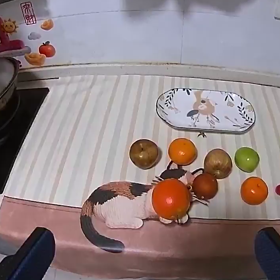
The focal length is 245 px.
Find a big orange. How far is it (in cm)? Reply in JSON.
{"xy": [171, 199], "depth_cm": 45.6}
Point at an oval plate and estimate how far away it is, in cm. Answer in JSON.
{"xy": [205, 110], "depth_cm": 66.5}
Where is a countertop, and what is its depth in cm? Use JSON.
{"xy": [81, 126], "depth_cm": 64.5}
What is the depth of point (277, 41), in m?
0.62
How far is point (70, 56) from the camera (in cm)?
72.7
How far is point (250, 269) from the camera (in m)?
0.48
